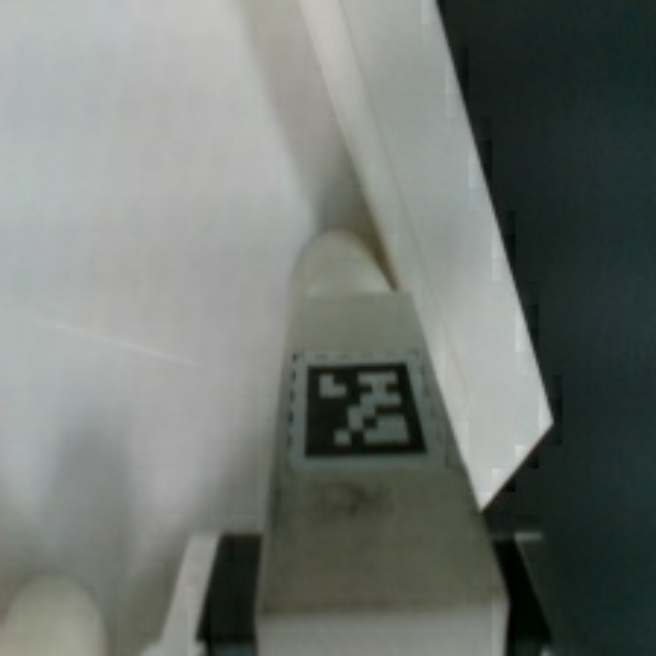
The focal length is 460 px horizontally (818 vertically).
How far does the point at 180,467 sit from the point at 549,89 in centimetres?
14.1

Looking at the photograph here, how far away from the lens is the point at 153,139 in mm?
138

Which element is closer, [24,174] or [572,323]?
[24,174]

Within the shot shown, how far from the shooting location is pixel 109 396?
0.15 meters

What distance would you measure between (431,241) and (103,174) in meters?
0.10

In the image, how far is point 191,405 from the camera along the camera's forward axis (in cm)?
15.2

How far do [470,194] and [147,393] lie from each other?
0.10m

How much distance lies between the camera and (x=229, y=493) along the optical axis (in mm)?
158

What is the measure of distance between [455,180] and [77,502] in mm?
132

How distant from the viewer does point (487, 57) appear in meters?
0.15

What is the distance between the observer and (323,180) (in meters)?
0.14

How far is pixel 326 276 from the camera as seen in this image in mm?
126

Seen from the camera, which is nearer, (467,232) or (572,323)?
(467,232)

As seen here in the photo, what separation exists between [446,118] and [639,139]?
0.282 ft

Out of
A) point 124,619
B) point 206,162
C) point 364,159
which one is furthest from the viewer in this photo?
point 124,619

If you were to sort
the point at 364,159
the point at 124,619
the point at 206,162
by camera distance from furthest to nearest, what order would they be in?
the point at 124,619, the point at 206,162, the point at 364,159

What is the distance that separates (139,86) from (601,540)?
191mm

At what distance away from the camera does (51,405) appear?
14.7 centimetres

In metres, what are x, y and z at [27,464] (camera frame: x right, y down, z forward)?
(-0.098, 0.025, 0.149)

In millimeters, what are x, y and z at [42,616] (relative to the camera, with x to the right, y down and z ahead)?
(-91, 52, 146)

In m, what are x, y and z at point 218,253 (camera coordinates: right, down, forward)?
(-0.036, -0.012, 0.145)

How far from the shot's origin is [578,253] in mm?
163

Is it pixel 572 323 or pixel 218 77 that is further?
pixel 572 323
